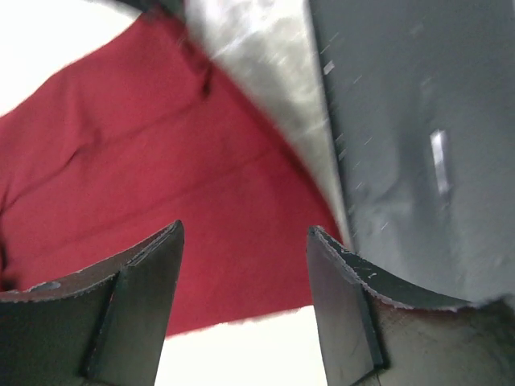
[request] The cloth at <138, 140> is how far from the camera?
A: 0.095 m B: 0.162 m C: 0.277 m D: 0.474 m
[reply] C: 0.277 m
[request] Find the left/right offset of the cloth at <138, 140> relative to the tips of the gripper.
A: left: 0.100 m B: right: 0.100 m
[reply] A: left: 0.100 m
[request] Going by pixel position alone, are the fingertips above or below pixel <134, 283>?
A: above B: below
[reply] A: above
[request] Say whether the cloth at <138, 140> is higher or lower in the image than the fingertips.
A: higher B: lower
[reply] A: higher
